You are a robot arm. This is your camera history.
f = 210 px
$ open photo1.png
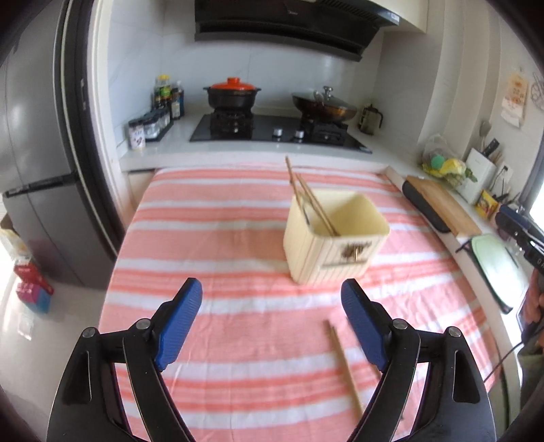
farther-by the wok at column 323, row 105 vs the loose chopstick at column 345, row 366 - 0.467m.
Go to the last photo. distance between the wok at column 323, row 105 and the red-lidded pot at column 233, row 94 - 0.359m.
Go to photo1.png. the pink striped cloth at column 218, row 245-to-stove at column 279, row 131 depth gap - 0.331m.
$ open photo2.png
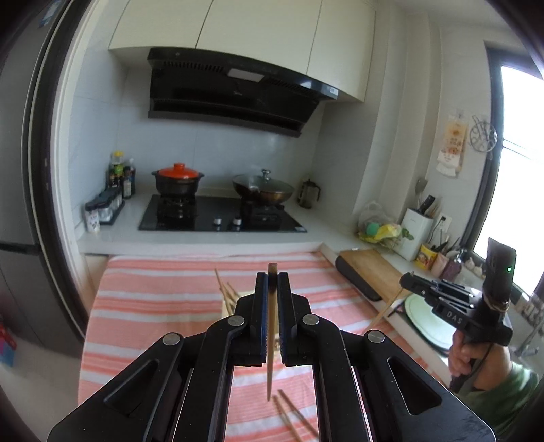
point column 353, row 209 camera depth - 1.049m.
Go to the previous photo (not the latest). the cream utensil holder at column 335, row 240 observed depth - 0.293m.
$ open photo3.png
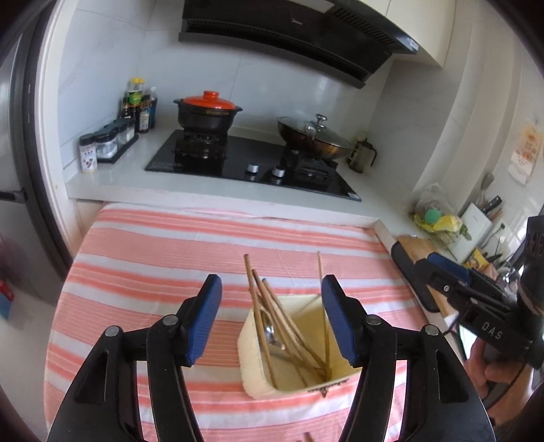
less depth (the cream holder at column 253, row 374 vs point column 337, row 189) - The cream holder at column 253, row 374.
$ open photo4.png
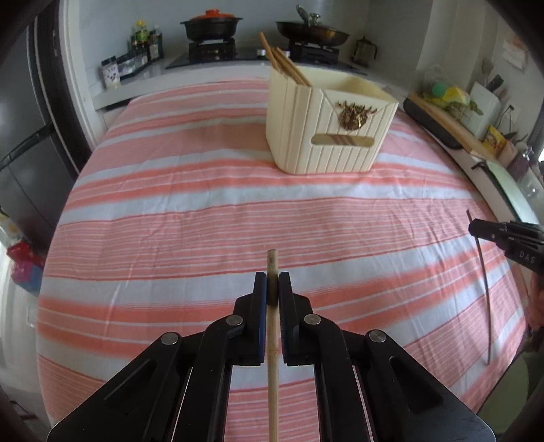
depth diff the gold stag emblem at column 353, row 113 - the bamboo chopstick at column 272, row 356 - 0.097m.
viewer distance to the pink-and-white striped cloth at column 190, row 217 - 0.223m.
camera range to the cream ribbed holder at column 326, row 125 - 0.219m.
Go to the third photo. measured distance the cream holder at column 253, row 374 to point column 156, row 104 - 1.027m.
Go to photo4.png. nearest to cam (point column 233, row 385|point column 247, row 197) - Point column 233, row 385.
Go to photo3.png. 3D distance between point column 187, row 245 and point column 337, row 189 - 0.571m.
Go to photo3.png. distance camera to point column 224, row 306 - 0.351m.
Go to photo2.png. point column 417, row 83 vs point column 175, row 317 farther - Point column 417, row 83.
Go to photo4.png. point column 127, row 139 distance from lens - 0.310m.
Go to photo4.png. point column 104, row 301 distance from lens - 0.154m.
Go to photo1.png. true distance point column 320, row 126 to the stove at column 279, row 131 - 0.225m.
